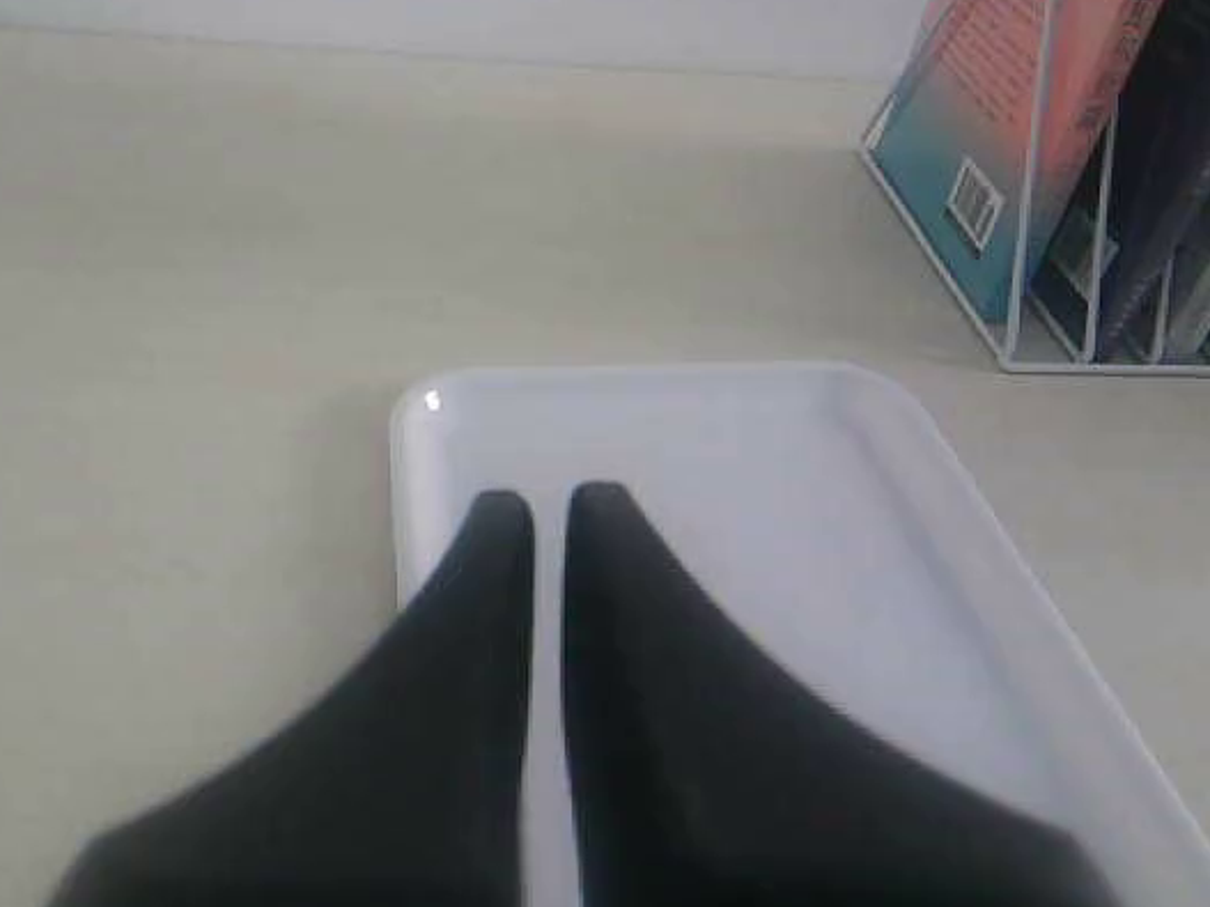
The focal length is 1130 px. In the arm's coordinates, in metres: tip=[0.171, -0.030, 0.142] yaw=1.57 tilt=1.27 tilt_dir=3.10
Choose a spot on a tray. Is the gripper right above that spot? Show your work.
Tray: at (784, 506)
Where the gripper would land: below the image
Offset right in the image ≈ 0.099 m
Offset up in the image ≈ 0.187 m
Image right, in the arm's axes = (cos(yaw), sin(yaw)) = (cos(1.57), sin(1.57)) = (0.001, 1.000)
Image up, in the arm's axes = (-sin(yaw), cos(yaw)) = (-1.000, 0.001)
Move = offset right × image right + offset up × image up = 0.099 × (0.001, 1.000) + 0.187 × (-1.000, 0.001) = (-0.187, 0.099) m
New position = tip + move = (0.171, -0.030) + (-0.187, 0.099) = (-0.016, 0.069) m
Length of the move = √((-0.187)² + 0.099²) = 0.212 m
Lined up (within 0.02 m)? 0.212 ≥ 0.02, so no
